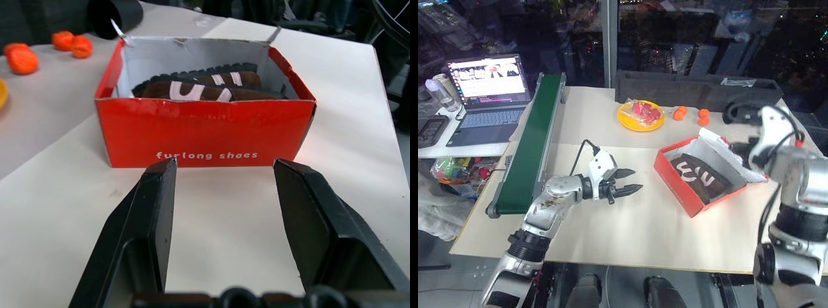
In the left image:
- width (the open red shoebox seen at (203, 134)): 192 mm
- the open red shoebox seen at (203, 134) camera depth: 233 mm
